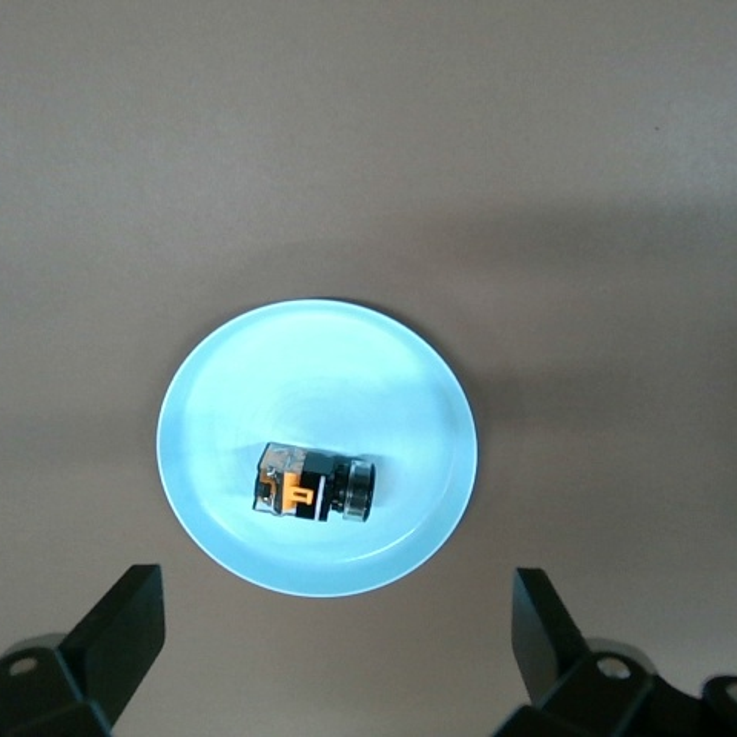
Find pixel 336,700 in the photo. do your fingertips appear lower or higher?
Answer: higher
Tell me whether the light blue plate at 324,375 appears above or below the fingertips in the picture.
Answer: above
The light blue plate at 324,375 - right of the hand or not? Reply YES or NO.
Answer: NO
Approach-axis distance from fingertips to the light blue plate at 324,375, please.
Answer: 188 mm
